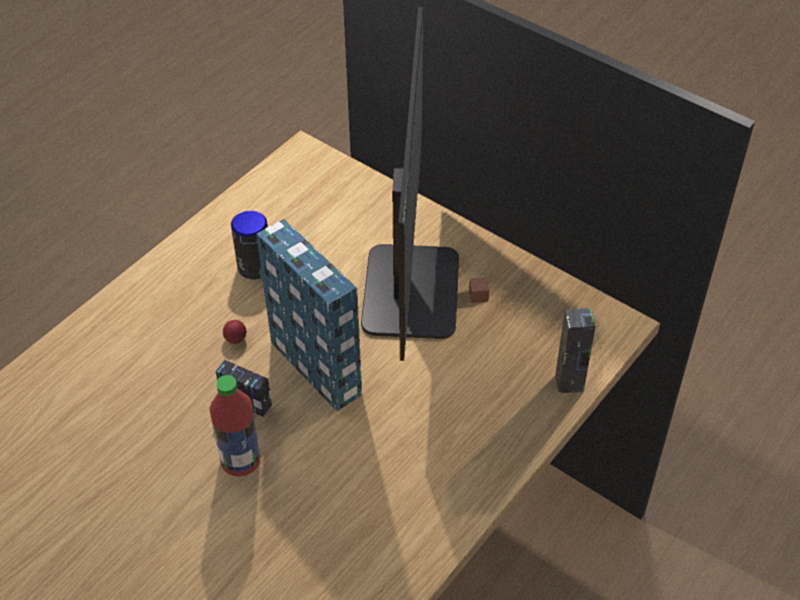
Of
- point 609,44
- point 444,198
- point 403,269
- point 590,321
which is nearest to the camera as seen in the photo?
point 403,269

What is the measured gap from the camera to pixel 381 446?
2.013 meters

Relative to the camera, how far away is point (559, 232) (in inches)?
97.20

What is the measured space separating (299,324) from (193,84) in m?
2.221

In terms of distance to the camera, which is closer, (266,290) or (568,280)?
(266,290)

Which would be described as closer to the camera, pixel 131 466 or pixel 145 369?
pixel 131 466

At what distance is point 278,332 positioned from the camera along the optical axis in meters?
2.098

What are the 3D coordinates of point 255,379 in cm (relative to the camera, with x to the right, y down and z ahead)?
(-23.8, 13.1, 201.0)

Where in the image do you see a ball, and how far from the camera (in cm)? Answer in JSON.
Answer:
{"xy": [234, 331], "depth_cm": 212.7}

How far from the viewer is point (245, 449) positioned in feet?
6.321

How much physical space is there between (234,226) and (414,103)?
0.453 metres

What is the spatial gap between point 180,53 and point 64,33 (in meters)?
0.429

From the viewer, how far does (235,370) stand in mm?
2023

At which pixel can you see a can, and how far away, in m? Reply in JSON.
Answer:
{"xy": [247, 242], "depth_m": 2.177}

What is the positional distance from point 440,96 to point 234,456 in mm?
899

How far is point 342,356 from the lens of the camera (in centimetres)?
196.5

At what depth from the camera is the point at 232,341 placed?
2135 millimetres

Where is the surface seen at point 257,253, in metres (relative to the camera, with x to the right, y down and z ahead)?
(-0.257, -0.084, 2.203)

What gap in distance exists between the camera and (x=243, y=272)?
224.5 centimetres
